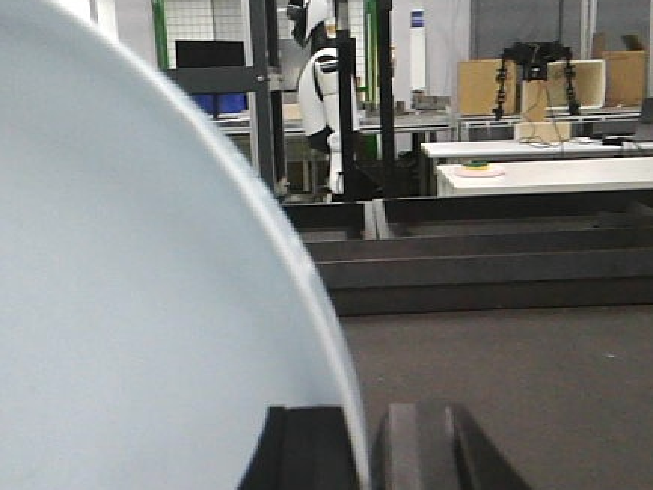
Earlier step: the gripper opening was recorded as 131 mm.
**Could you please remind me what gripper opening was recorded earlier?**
It was 131 mm.

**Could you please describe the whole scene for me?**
A pale, round-edged object is very close to the camera on the left, with dark gripper fingers at the bottom. Beyond a dark grey floor and a low black frame, there are white tables, brown boxes and a white and black humanoid robot in an indoor workspace.

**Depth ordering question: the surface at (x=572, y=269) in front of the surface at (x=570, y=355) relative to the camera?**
no

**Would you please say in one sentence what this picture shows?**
A large, pale, smooth object with a curved edge fills the left side of the view, with a workshop containing tables, boxes and a humanoid robot behind it.

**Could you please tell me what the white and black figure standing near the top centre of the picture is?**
It looks like a white and black humanoid robot.

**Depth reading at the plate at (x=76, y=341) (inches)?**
6 inches

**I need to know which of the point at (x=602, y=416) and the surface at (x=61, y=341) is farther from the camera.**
the point at (x=602, y=416)

